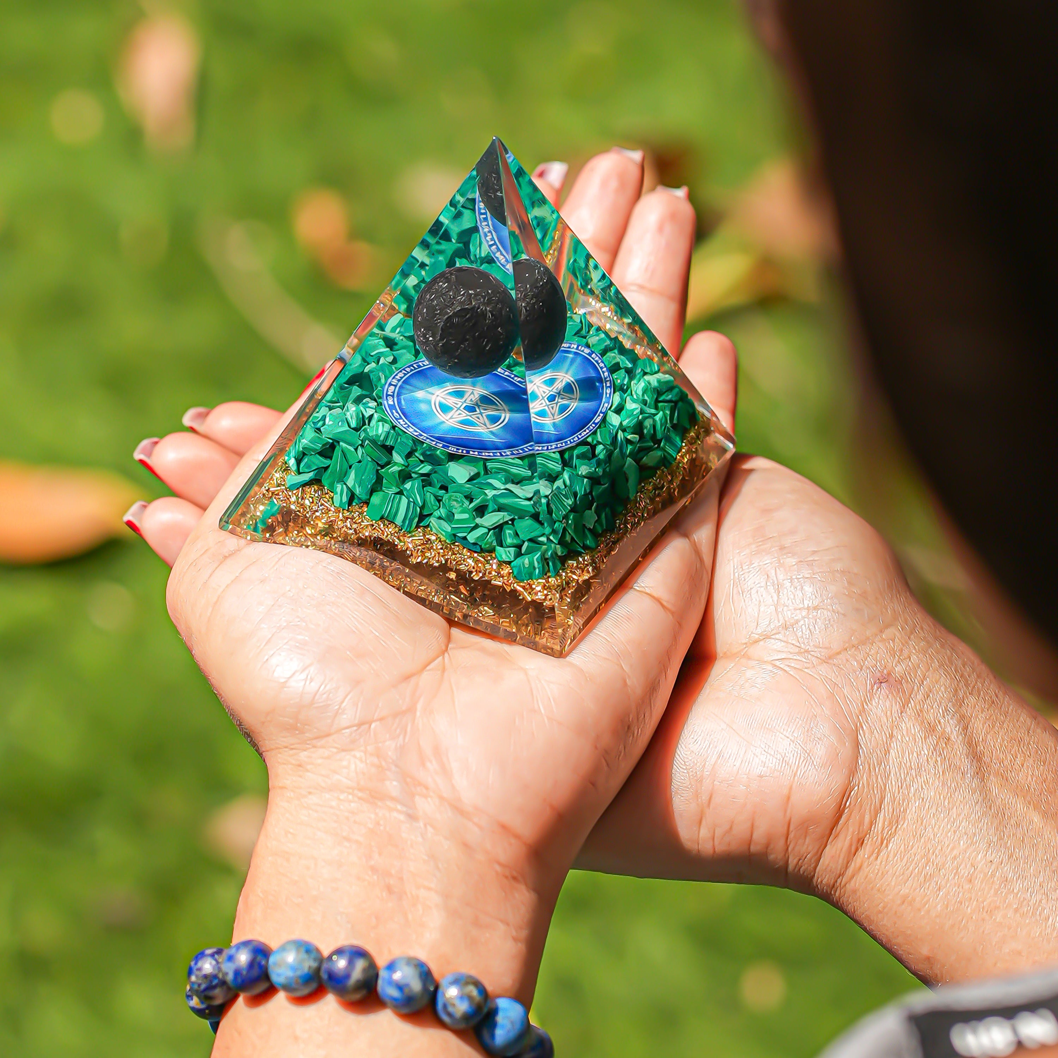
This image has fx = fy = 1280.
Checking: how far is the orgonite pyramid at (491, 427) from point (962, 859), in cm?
About 10.2 cm, straight-line.
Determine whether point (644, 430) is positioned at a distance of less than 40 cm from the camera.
Yep.
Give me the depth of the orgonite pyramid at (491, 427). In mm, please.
That's 206 mm.
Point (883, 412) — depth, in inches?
The depth is 4.8 in.
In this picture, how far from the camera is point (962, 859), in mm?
204 mm, roughly.
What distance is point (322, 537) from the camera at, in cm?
It's roughly 21.1 cm from the lens.
